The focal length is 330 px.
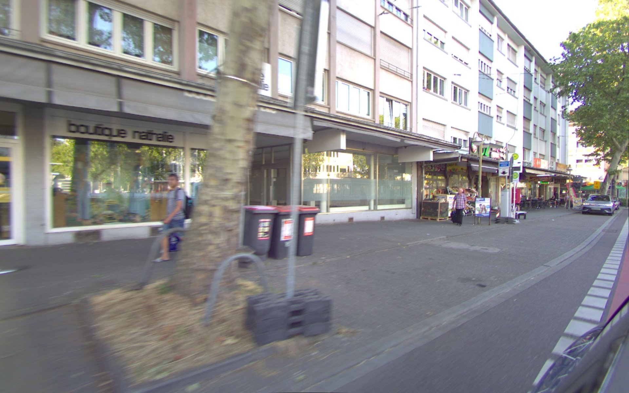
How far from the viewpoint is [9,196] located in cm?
676

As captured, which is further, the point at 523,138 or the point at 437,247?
the point at 523,138

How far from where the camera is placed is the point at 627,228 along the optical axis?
48.0 ft

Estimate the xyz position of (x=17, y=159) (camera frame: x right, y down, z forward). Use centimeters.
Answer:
(-612, -67, 680)

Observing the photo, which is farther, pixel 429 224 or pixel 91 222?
pixel 429 224

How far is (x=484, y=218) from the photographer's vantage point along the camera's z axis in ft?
58.2

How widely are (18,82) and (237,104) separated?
4153 mm

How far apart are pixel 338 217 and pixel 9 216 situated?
9.99 m

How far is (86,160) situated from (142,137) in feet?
5.05

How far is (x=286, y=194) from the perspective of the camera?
12.5 metres

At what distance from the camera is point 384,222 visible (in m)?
13.9

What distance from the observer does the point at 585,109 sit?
26777mm

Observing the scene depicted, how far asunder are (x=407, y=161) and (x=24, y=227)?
1575 cm

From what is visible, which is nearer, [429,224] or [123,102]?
[123,102]

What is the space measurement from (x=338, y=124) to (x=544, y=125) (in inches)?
1439

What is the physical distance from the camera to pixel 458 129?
21.5 meters

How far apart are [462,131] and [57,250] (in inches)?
879

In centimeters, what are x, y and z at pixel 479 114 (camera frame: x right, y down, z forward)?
(1174, -524, 2257)

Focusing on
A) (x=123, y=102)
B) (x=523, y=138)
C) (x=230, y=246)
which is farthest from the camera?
(x=523, y=138)

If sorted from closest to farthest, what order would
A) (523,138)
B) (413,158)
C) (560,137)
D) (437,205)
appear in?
(413,158)
(437,205)
(523,138)
(560,137)

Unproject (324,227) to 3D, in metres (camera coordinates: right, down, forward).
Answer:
(0.51, 1.17, 11.44)

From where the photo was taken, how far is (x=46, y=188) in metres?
7.07

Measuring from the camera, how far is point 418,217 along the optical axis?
1708cm
